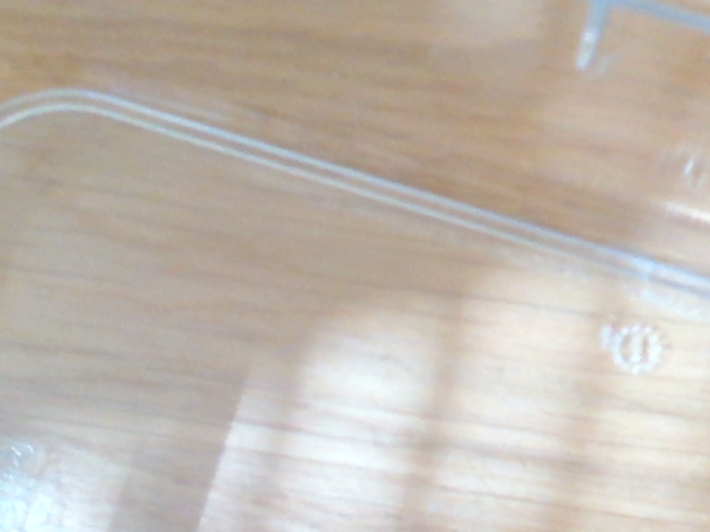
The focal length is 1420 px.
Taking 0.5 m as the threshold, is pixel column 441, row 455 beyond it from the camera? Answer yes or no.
No.
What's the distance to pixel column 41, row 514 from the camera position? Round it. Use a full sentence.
Along the camera's viewing axis, pixel column 41, row 514 is 0.35 m out.
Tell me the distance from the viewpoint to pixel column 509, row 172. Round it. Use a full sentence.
From where the picture was taken, pixel column 509, row 172 is about 0.36 m away.
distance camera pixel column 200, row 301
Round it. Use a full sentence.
From where the picture was taken, pixel column 200, row 301 is about 0.35 m away.
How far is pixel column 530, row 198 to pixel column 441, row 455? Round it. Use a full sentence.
The straight-line distance between pixel column 530, row 198 and pixel column 441, row 455 is 0.07 m.
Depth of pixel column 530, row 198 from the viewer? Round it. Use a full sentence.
By my estimate, pixel column 530, row 198 is 0.36 m from the camera.
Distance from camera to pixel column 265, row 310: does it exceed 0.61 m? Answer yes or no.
No.
